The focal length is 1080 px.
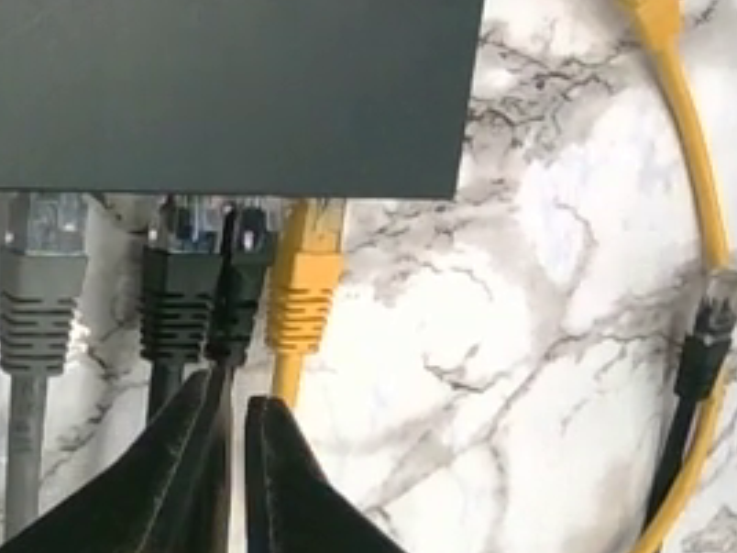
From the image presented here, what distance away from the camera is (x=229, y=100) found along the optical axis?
186mm

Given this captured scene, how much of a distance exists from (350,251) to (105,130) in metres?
0.089

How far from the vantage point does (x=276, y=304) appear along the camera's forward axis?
0.220 meters

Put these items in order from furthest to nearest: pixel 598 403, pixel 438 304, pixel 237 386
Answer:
pixel 598 403 → pixel 438 304 → pixel 237 386

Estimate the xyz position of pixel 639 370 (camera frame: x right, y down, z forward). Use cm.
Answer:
(8.4, 2.9, 34.5)

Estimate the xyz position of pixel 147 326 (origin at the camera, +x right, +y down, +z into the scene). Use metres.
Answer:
(-0.042, 0.009, 0.202)

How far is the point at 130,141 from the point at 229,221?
3.6cm

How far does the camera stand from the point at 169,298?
198 mm

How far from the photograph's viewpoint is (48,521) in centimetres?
9.5

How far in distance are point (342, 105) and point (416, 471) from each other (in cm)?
11.6

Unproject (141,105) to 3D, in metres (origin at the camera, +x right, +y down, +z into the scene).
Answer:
(-0.037, -0.028, 0.174)

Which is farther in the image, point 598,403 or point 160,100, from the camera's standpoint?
point 598,403

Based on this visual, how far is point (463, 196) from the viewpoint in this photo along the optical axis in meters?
0.272

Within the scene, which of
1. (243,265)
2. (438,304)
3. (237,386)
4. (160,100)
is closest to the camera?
(160,100)

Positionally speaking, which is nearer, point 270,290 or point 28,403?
point 28,403

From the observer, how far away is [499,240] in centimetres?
28.5

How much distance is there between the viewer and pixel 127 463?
11.2 cm

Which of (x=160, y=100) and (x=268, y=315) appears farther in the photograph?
(x=268, y=315)

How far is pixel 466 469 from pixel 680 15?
133 mm

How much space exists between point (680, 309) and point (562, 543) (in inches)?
3.30

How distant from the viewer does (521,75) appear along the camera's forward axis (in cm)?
27.6

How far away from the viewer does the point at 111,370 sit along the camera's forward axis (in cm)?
21.2

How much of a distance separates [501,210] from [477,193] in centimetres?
1.1
